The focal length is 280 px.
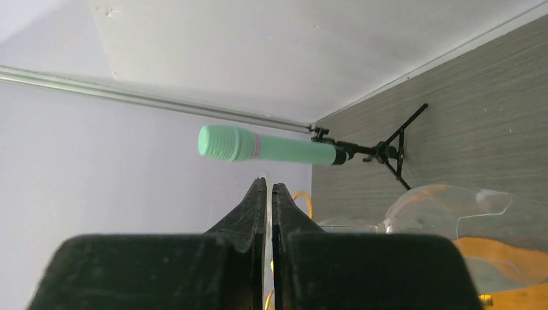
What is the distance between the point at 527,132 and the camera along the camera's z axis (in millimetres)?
362

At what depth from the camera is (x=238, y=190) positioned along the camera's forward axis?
2.863 feet

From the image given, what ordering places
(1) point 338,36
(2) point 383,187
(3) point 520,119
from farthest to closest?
(2) point 383,187, (1) point 338,36, (3) point 520,119

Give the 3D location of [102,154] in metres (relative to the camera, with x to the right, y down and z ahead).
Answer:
(-0.469, -0.005, 0.750)

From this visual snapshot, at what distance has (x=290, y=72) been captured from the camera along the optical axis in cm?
62.3

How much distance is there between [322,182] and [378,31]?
0.46 metres

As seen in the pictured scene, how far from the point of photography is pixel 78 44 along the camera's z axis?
56.9cm

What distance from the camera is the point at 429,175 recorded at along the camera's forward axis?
0.49 meters

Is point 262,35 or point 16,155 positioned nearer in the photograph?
point 262,35

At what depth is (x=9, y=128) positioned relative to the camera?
686 millimetres

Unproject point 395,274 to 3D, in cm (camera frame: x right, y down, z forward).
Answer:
(1.4, 1.4, 3.2)

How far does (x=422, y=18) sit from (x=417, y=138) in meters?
0.21

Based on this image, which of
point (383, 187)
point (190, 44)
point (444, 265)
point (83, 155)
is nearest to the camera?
point (444, 265)

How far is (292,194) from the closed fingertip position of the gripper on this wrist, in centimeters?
79.4

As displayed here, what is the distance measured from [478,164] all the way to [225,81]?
54.5 cm

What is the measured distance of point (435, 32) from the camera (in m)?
0.45

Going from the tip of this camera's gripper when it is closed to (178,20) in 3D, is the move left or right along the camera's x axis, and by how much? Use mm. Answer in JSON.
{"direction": "left", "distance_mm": 164}

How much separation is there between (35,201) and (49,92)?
284mm

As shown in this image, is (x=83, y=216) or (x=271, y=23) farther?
(x=83, y=216)

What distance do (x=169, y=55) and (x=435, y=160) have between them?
55.8 centimetres

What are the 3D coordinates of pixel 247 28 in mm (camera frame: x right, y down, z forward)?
(-48, -222, 483)

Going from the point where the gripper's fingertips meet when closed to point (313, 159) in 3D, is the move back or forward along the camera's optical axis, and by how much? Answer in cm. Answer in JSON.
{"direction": "forward", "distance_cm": 25.3}

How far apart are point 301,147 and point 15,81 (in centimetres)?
78.5

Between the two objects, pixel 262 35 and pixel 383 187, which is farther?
pixel 383 187

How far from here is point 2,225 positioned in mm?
653

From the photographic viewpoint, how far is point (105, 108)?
2.525ft

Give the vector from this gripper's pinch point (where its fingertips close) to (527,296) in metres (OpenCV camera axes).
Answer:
(0.300, 0.149, 0.177)
